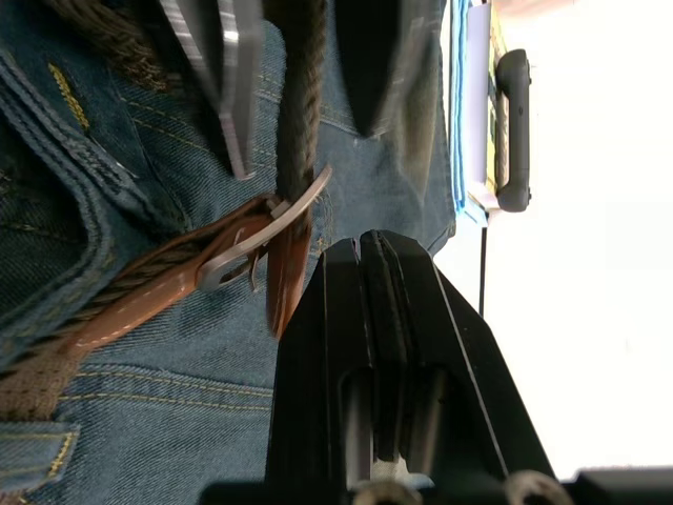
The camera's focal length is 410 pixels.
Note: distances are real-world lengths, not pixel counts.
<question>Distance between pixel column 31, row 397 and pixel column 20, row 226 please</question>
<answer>~4.2 centimeters</answer>
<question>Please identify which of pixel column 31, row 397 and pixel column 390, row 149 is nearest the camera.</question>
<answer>pixel column 31, row 397</answer>
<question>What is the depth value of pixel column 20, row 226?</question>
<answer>~10.5 centimeters</answer>
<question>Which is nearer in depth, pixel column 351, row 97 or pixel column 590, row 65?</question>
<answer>pixel column 351, row 97</answer>
